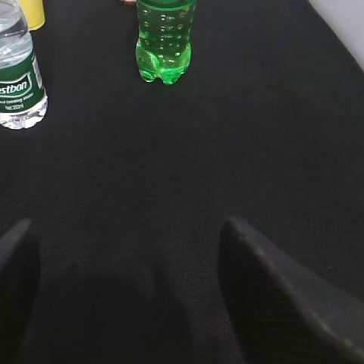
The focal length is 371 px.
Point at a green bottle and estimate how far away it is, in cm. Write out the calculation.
Pixel: (167, 41)
Edge pixels: (137, 41), (191, 42)
Span in the image = sqrt((191 - 137)**2 + (42 - 41)**2) = 54 px
Physical span ~ 5.5 cm
Depth = focal length * physical span / span in the image = 371 * 5.5 / 54 = 37.8 cm
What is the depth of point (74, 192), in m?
0.31
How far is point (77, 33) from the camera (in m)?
0.45
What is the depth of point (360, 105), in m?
0.37
